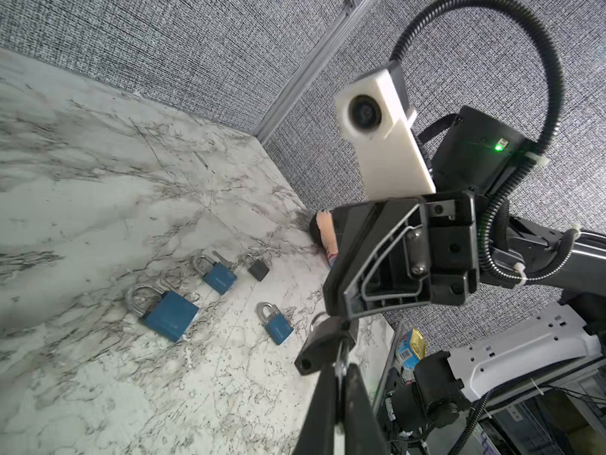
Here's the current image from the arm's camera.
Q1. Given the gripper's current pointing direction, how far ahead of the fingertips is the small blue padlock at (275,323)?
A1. 22.8 centimetres.

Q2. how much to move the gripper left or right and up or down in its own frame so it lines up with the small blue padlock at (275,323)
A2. 9.2 centimetres to the left, 20.0 centimetres down.

